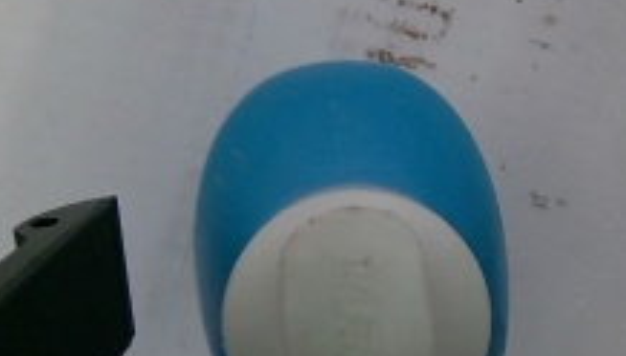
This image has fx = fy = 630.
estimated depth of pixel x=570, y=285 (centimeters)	25.9
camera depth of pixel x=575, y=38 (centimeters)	25.2
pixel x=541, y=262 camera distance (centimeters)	25.9
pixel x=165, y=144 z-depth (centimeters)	26.3
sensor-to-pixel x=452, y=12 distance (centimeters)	25.4
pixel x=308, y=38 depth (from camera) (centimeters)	25.8
